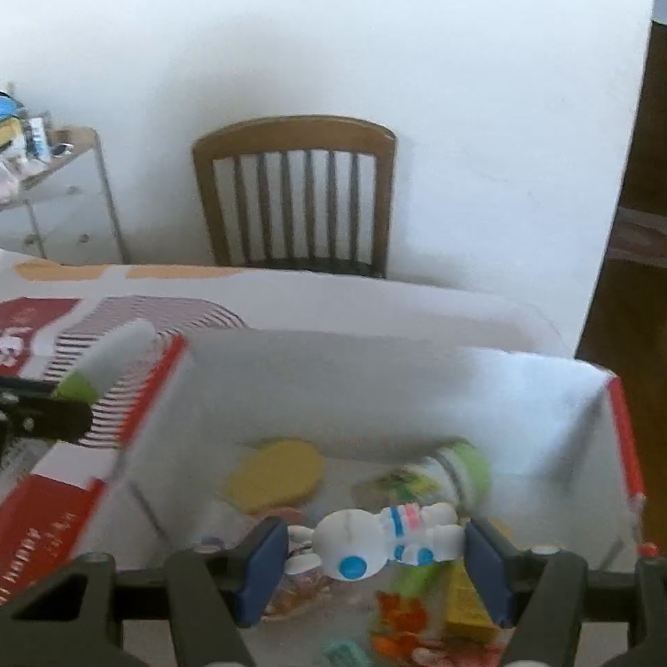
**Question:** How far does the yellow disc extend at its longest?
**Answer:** Physically, the yellow disc is about 74 mm in length.

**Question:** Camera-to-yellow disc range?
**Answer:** From the look of it, the yellow disc is 350 mm from the camera.

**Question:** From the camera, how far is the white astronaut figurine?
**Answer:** In this image, the depth of the white astronaut figurine is roughly 141 mm.

